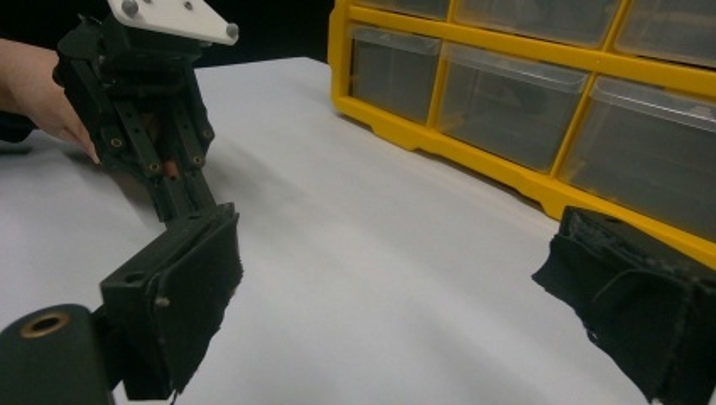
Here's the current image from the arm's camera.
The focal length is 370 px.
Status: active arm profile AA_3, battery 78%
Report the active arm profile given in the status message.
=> The active arm profile is AA_3.
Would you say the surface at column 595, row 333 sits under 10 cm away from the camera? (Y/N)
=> Y
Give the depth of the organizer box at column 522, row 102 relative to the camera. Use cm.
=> 28.6
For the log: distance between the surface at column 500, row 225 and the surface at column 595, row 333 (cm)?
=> 20.1
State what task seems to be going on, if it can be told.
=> The exact task isn't clear, but grippers are positioned over a table near a drawer unit.
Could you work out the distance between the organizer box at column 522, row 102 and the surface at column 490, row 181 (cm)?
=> 7.5
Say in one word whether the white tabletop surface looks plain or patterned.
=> Plain
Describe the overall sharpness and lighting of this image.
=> The image is dim and somewhat soft and grainy.
